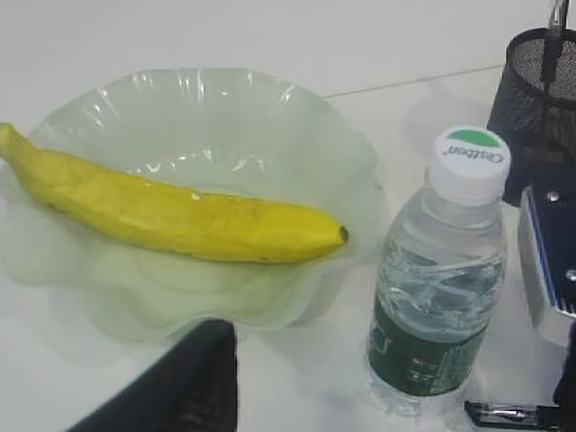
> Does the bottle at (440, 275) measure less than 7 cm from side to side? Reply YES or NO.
YES.
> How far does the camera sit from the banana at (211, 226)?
About 41.3 cm.
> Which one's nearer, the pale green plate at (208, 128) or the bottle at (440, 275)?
The bottle.
